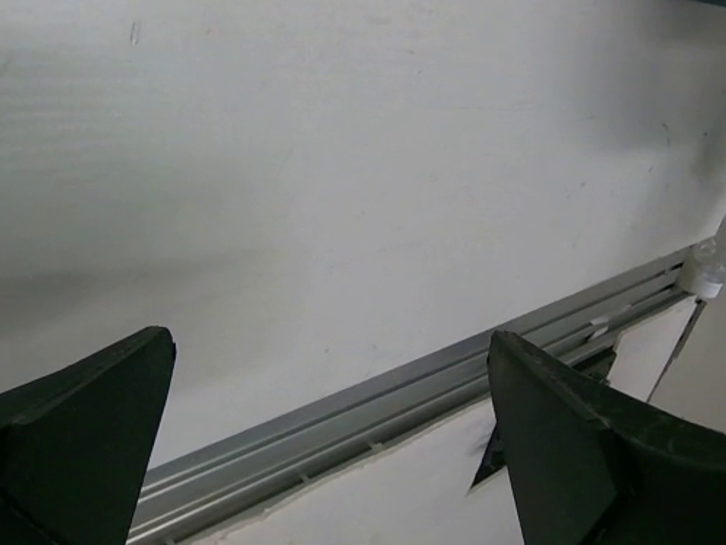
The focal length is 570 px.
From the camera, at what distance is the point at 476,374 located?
0.481m

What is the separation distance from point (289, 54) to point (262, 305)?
0.377 feet

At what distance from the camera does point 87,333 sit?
220mm

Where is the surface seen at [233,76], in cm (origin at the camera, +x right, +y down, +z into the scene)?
(-4.8, -7.2, 20.9)

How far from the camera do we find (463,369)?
1.500ft

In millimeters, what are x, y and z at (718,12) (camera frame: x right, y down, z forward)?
(258, -189, 419)

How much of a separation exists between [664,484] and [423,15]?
23.2 centimetres

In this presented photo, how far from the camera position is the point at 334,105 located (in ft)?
0.804

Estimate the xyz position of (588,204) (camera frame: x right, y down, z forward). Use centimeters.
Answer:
(17.1, -5.2, 43.5)

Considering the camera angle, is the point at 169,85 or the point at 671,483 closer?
the point at 671,483

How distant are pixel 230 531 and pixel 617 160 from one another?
1.223ft

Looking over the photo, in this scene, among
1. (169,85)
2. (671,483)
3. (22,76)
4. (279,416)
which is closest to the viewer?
(671,483)

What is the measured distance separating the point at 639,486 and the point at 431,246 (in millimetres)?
265

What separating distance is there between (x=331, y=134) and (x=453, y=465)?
13.75 inches

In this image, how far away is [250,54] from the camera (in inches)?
8.27

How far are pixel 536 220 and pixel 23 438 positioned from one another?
36.3cm

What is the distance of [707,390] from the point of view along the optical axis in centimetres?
75.8

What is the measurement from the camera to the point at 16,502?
8.0cm

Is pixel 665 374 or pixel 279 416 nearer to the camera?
pixel 279 416

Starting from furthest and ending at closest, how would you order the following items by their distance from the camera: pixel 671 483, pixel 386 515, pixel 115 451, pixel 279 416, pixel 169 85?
pixel 386 515
pixel 279 416
pixel 169 85
pixel 115 451
pixel 671 483

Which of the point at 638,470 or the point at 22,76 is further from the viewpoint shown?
the point at 22,76

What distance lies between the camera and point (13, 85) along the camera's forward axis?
0.545 ft

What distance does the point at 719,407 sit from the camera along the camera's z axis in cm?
75.1
